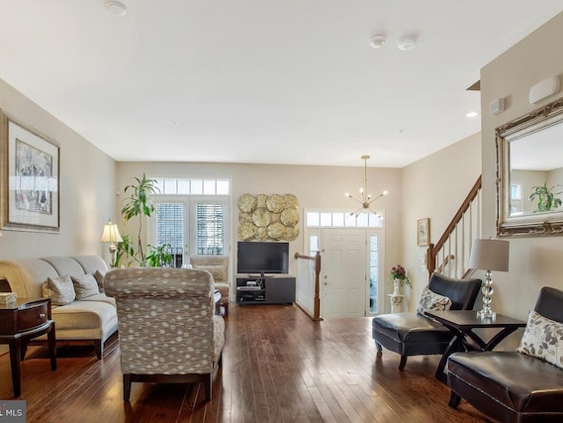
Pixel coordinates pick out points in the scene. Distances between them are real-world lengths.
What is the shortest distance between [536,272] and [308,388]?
2068 mm

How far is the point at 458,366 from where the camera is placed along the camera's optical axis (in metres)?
2.76

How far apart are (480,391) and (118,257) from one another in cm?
595

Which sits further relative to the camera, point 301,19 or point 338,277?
point 338,277

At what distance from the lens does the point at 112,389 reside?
321cm

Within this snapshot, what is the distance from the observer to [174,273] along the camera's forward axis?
2.76m

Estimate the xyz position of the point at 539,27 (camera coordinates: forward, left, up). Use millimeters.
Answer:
(3028, -1995, 1423)

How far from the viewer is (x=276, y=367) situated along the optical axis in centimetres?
383

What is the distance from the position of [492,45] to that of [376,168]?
5275mm

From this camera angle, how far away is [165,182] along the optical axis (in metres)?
8.06

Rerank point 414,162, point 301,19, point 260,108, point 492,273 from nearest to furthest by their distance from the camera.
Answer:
point 301,19 → point 492,273 → point 260,108 → point 414,162

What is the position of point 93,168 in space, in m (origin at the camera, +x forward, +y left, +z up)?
(6.54, 3.22, 0.73)

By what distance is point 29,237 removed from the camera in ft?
14.7

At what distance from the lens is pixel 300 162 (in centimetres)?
815

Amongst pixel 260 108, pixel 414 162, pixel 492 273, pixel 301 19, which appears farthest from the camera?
pixel 414 162

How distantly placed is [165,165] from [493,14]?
6.53 metres

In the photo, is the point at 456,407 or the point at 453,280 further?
the point at 453,280

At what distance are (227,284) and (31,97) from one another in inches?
154

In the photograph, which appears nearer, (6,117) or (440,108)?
(6,117)

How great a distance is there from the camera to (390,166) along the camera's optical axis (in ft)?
27.9

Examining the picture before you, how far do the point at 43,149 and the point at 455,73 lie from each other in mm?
4821

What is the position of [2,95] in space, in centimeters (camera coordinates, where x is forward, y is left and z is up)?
(397, 291, 120)

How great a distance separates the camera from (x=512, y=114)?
3366 mm
